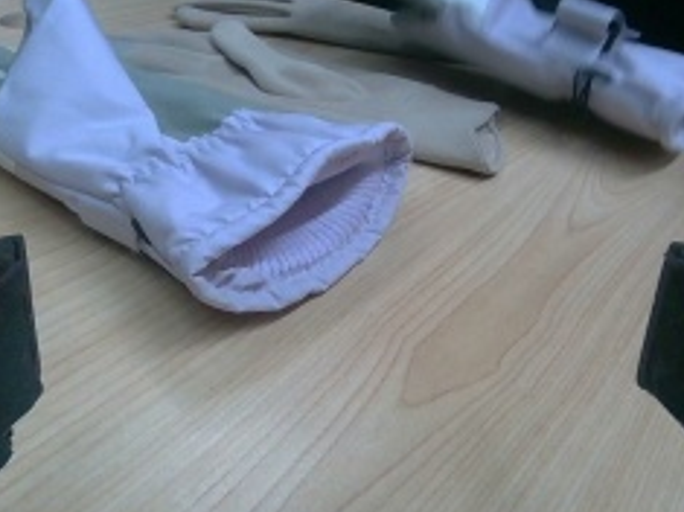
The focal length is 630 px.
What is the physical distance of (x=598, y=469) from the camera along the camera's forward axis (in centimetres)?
16.7

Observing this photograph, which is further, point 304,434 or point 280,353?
point 280,353

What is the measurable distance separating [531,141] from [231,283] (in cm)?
21.3

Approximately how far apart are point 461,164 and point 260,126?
0.390 ft

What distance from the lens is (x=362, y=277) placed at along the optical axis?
0.727 feet

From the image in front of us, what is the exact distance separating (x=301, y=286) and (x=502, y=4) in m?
0.220

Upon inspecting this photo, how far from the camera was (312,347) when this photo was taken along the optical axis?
0.620 feet

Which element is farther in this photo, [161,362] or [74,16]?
[74,16]

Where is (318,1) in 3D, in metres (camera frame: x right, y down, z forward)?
(-0.018, -0.189, 0.463)

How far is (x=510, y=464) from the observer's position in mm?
164

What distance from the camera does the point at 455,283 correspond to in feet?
0.740

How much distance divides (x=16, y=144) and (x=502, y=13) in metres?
0.251

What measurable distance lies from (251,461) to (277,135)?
10.4 cm

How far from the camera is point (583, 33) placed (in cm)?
32.6

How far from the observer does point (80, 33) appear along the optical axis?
0.240 m

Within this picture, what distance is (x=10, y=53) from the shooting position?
0.991ft

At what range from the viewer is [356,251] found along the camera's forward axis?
225mm

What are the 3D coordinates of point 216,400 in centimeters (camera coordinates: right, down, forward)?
(-3.4, 3.9, 16.7)

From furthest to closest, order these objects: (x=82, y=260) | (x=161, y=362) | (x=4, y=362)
(x=82, y=260)
(x=161, y=362)
(x=4, y=362)

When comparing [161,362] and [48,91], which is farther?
[48,91]

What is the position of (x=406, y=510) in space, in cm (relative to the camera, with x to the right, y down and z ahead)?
(1.4, 5.9, 14.9)

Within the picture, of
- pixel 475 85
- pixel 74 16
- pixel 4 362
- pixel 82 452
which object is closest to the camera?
pixel 4 362

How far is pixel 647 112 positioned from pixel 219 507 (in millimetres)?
272
